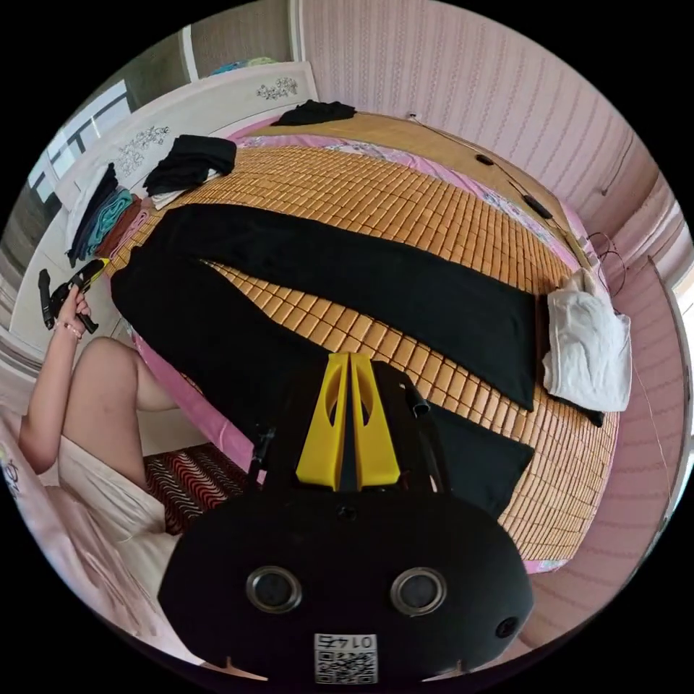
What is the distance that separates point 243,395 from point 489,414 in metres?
0.323

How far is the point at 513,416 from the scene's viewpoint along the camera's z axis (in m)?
0.228

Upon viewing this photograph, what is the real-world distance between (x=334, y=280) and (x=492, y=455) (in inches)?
12.92

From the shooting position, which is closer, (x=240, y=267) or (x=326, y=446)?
(x=326, y=446)

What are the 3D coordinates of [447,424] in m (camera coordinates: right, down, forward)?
(0.119, 0.084, 0.223)

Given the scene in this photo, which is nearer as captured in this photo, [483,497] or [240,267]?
[483,497]

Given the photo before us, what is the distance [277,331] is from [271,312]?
3.3 cm

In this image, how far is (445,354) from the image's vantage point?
0.824ft

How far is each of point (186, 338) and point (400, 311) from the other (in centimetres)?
32.5

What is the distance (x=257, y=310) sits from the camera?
27.0 centimetres

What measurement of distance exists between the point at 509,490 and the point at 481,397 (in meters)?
0.148

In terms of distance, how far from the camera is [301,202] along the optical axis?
35.4 centimetres

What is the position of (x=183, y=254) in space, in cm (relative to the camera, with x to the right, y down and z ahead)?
(-34.8, -21.1, 30.9)

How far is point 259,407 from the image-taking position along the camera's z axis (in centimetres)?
22.8

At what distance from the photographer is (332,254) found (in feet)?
0.980

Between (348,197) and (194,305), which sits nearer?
(194,305)

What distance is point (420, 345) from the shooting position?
257mm

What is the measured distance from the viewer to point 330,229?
32.0 centimetres

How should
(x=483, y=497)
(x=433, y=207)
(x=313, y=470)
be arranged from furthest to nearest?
(x=433, y=207), (x=483, y=497), (x=313, y=470)

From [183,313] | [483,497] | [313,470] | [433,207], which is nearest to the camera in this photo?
[313,470]

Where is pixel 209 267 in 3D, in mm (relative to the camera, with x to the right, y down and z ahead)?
(-253, -159, 296)

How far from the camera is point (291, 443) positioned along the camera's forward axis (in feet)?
0.222

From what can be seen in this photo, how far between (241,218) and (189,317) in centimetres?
24.0
